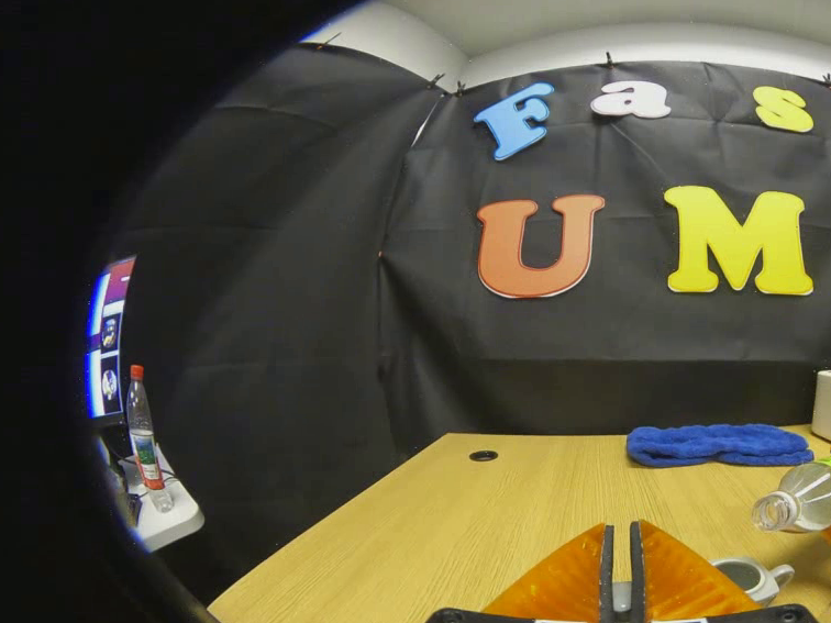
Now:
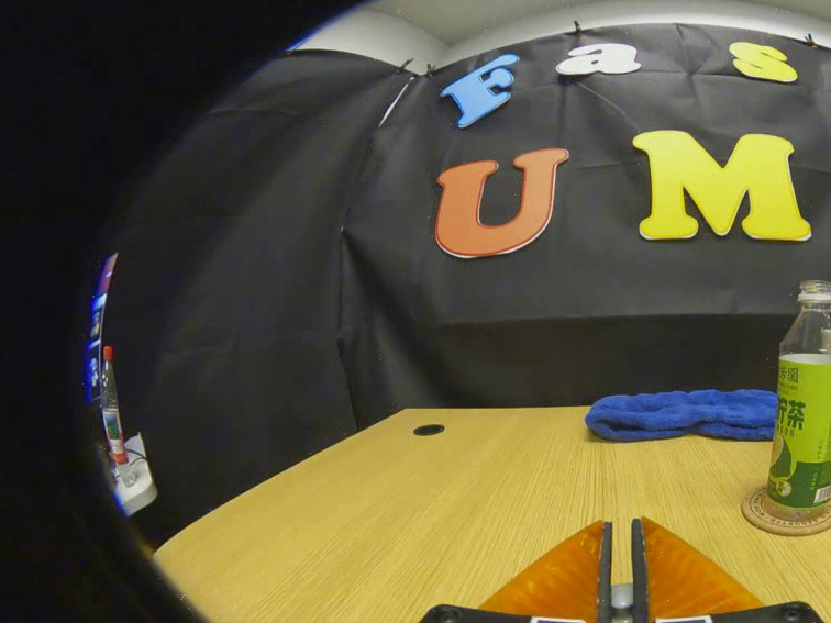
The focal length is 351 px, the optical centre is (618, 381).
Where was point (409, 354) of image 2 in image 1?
[450, 382]
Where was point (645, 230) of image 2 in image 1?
[673, 283]
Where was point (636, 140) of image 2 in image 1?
[667, 194]
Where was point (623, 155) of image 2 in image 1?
[655, 208]
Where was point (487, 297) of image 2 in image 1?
[530, 336]
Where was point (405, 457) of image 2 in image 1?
[464, 480]
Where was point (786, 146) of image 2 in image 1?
[798, 204]
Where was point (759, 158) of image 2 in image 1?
[773, 217]
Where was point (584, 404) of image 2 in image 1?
[617, 434]
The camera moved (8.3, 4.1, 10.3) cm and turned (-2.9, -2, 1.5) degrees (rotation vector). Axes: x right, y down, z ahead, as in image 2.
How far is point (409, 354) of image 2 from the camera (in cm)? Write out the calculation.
Match in image 1: (450, 382)
Lens distortion: too large to triangulate
Depth by eye ≈ 64.5 cm
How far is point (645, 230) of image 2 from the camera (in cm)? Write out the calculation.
Match in image 1: (673, 283)
Lens distortion: too large to triangulate
Depth by eye ≈ 58.4 cm
